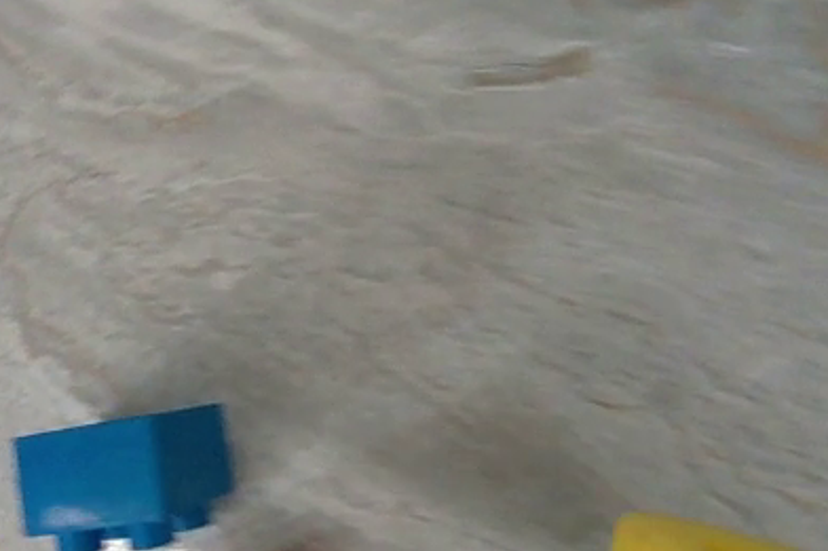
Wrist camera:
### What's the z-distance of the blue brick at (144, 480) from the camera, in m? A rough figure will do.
Approximately 0.15 m.

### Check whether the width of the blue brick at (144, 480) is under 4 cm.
Yes.

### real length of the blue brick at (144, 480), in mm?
Approximately 41 mm.

